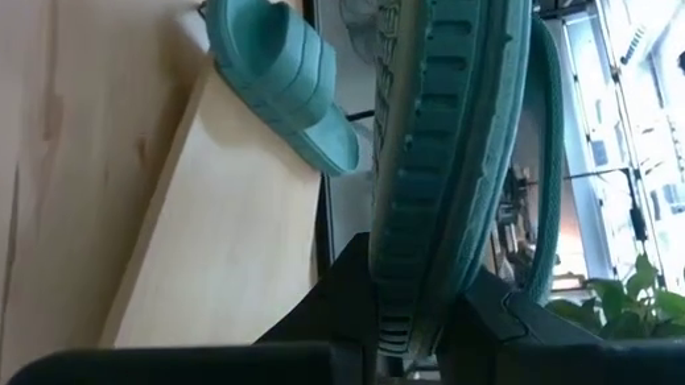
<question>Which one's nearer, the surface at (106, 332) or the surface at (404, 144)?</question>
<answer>The surface at (404, 144)</answer>
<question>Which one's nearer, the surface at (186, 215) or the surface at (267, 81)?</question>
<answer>The surface at (186, 215)</answer>
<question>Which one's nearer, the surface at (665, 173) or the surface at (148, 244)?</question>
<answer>The surface at (148, 244)</answer>
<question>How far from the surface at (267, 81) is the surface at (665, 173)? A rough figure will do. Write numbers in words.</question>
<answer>Four hundred forty-two centimetres</answer>
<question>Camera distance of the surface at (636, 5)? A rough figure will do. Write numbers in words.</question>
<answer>Three hundred eighty-three centimetres</answer>
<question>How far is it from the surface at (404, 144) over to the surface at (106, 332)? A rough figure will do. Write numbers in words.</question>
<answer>Twenty-four centimetres</answer>
